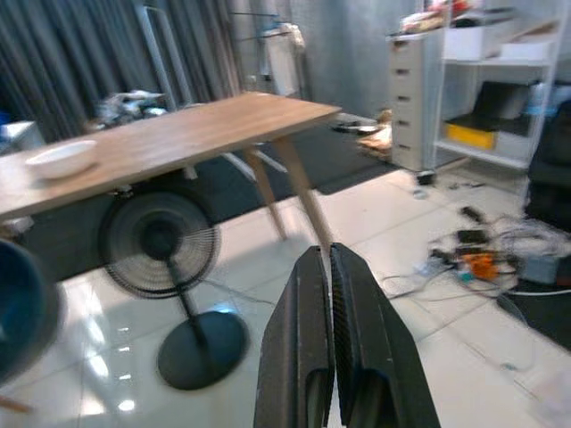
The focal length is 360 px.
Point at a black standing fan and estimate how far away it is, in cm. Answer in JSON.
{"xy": [161, 244], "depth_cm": 96.3}
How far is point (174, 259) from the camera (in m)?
0.972
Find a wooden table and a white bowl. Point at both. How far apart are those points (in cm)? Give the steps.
Wooden table: pixel (170, 139), depth ≈ 88.8 cm
White bowl: pixel (61, 159), depth ≈ 80.7 cm
Gap in the image plane ≈ 22.8 cm
Depth gap = 88.8 − 80.7 = 8.1 cm
Distance = √(gap in the image plane² + depth gap²) = √(22.8² + 8.1²) = 24.2 cm
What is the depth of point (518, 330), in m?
1.019
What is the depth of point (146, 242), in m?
0.956
